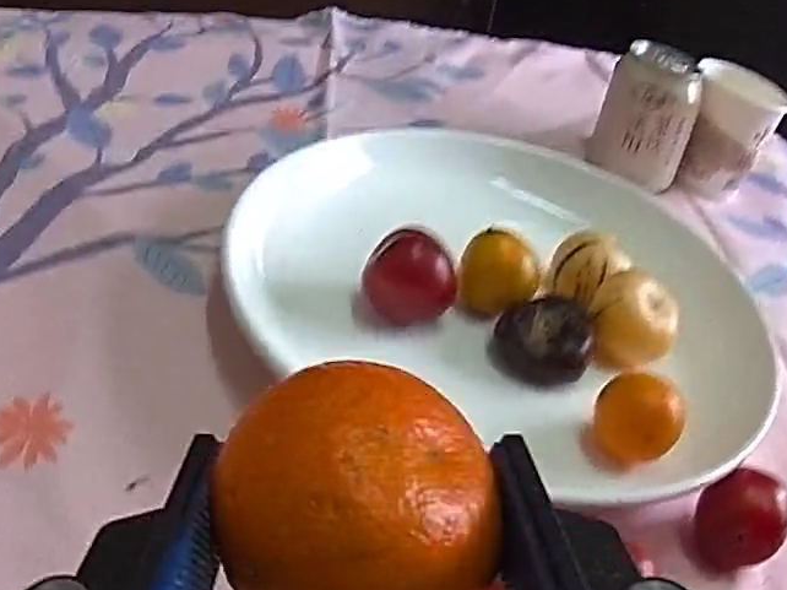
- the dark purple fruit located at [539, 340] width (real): 4 cm
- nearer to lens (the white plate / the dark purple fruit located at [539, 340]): The dark purple fruit
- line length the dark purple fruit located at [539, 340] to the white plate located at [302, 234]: 12 cm
